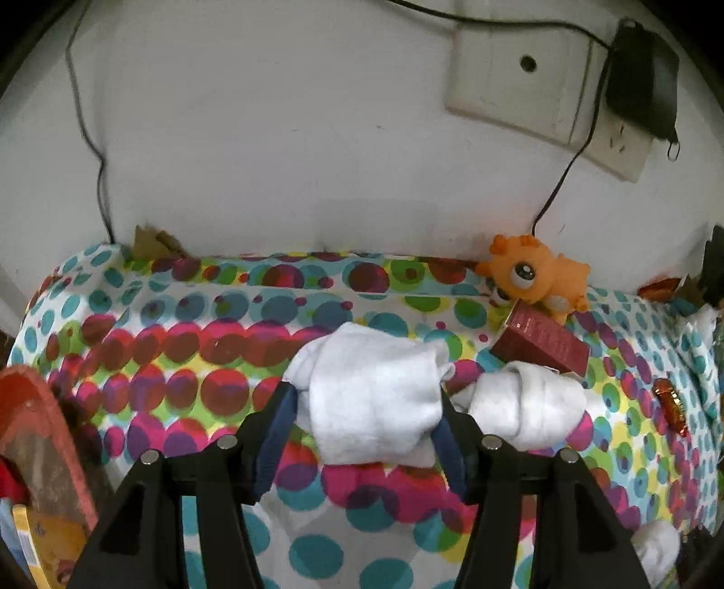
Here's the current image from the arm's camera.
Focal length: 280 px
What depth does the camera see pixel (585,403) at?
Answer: Roughly 9.7 centimeters.
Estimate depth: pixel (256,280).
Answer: Its depth is about 18.8 centimeters.
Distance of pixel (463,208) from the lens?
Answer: Looks like 16.9 centimeters.
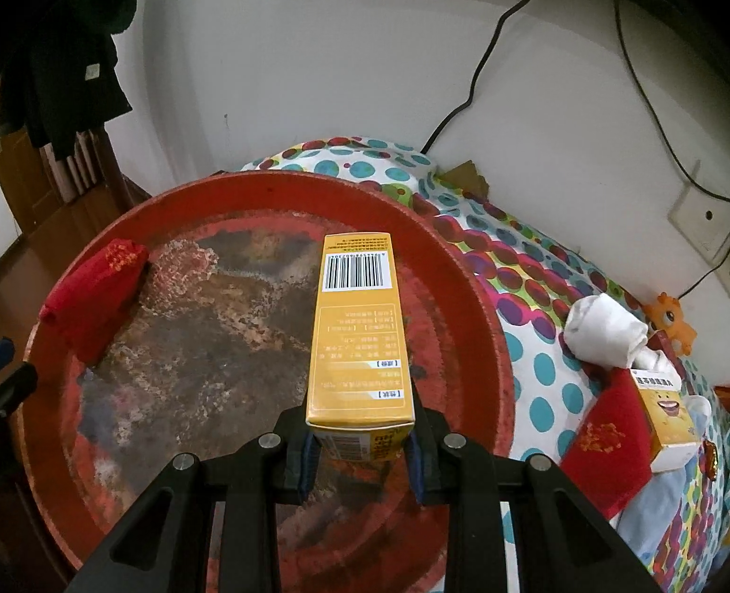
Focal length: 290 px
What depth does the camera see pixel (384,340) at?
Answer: Roughly 9.4 centimeters.
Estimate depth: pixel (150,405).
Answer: Its depth is about 13.3 centimeters.
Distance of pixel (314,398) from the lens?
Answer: Looks like 8.2 centimeters.
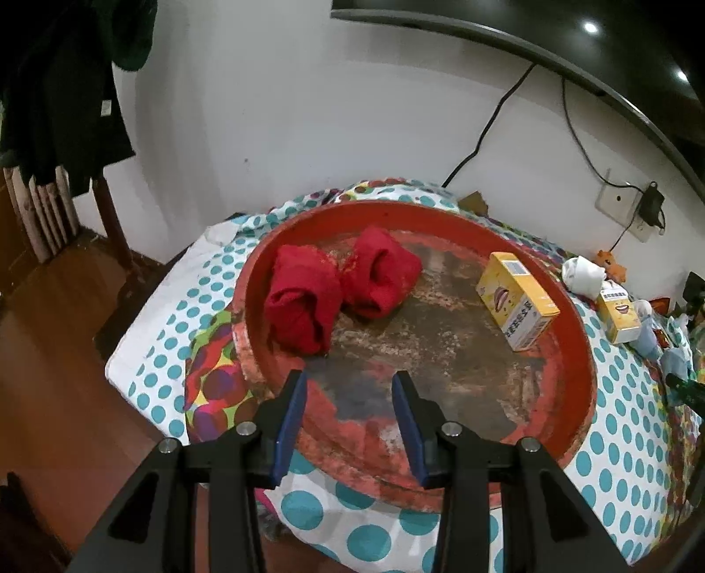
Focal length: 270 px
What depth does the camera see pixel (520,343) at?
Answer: Roughly 20.5 centimeters.
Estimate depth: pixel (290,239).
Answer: Its depth is about 25.5 centimeters.
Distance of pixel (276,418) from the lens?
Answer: Looks like 8.2 centimeters.
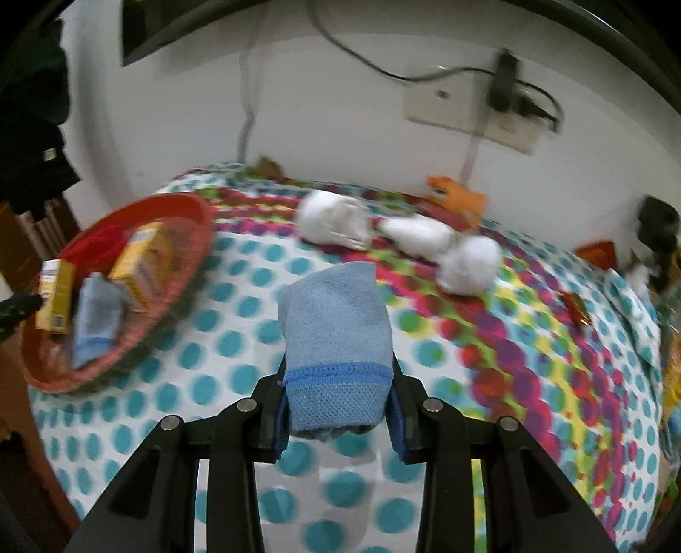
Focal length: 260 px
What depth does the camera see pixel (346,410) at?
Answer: Roughly 8.1 centimeters.
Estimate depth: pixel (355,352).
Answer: Its depth is about 9.1 centimeters.
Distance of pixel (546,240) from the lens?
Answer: Looks like 29.0 centimeters.
